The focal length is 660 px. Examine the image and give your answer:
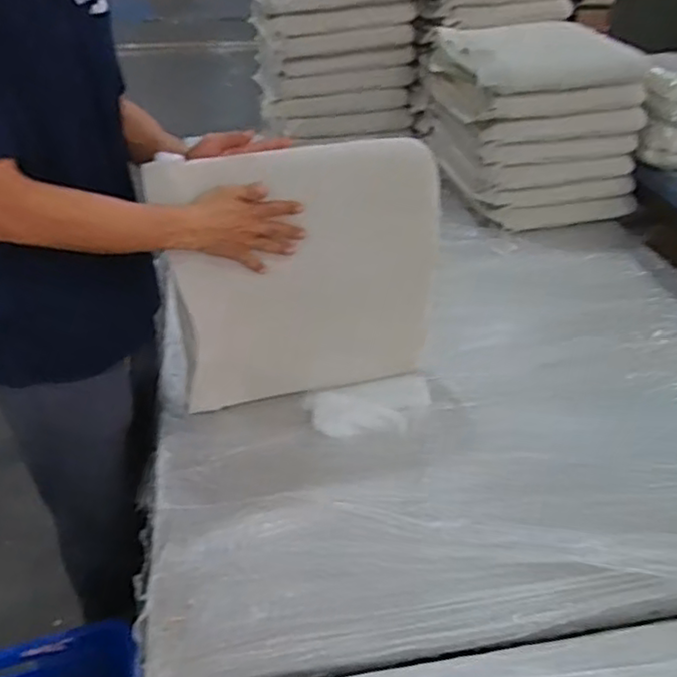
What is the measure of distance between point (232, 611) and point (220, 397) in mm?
387

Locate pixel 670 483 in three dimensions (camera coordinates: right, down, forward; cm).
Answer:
(52.0, 22.7, 103.9)

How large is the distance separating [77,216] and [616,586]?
0.84 meters

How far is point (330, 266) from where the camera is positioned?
1065mm

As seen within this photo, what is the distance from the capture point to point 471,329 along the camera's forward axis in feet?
4.49

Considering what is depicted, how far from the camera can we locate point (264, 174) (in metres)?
0.97

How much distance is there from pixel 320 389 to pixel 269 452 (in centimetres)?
16.5

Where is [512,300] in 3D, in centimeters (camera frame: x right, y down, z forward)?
(38.3, -8.3, 145.3)

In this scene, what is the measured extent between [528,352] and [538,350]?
21 millimetres

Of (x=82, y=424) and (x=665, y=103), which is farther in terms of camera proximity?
(x=665, y=103)

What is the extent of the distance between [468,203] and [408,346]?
2.617 ft

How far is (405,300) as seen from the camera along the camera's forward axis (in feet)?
3.68

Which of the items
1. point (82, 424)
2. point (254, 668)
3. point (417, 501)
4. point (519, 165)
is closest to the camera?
point (254, 668)

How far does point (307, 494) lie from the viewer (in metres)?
0.99

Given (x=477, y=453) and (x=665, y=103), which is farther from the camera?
(x=665, y=103)

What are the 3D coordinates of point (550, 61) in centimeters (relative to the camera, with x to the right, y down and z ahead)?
(48.1, -62.9, 149.9)

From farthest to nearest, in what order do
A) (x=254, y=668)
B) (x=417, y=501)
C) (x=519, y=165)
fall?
(x=519, y=165) → (x=417, y=501) → (x=254, y=668)

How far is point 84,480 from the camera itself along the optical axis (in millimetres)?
1102

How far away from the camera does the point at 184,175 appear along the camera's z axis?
3.066 feet

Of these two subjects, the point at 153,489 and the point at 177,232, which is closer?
the point at 177,232

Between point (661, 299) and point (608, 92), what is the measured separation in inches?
19.75

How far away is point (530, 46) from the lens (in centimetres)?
149.4

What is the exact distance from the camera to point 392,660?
0.79m
